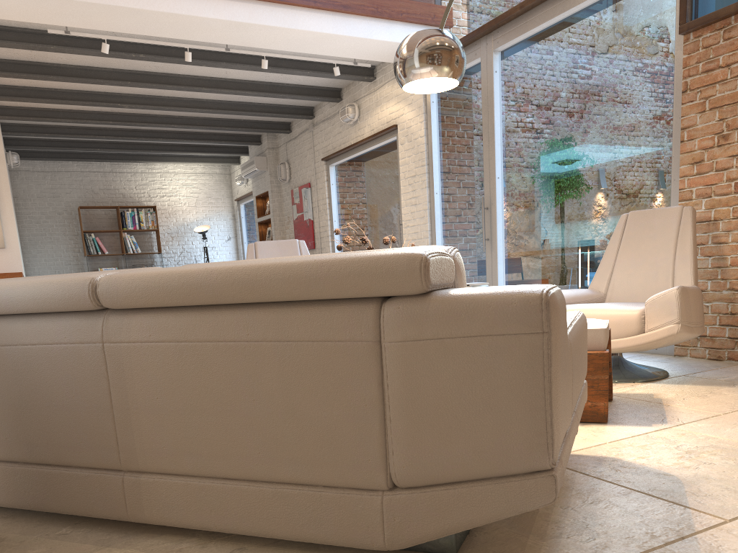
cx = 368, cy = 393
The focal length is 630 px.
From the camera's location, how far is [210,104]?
8.19 meters

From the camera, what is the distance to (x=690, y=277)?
3704 millimetres

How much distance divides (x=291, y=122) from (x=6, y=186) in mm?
4058

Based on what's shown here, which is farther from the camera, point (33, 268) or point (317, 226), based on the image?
point (33, 268)

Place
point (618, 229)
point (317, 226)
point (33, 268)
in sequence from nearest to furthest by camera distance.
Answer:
point (618, 229), point (317, 226), point (33, 268)

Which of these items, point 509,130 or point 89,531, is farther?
point 509,130

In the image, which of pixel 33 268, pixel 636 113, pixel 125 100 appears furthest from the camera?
pixel 33 268

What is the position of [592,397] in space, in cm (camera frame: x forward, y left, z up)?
(269, -96, -2)

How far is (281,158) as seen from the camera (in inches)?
399

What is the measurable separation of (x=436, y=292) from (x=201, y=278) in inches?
22.6

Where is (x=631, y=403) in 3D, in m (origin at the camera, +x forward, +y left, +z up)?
(3.03, -1.27, -0.05)

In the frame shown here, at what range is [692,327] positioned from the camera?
128 inches

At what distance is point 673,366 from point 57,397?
3.58 metres

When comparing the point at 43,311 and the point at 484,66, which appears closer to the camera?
the point at 43,311

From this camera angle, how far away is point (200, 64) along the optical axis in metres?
6.42

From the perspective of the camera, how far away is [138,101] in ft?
25.6

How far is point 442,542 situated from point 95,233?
11.8m

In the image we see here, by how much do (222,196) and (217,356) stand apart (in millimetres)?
12000

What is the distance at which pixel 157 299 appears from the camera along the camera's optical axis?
1.57 meters

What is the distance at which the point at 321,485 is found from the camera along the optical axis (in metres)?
1.52

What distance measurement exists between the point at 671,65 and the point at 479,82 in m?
2.07

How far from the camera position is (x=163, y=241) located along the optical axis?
40.0 feet

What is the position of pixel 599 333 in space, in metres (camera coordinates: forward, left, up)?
(2.67, -0.98, 0.26)
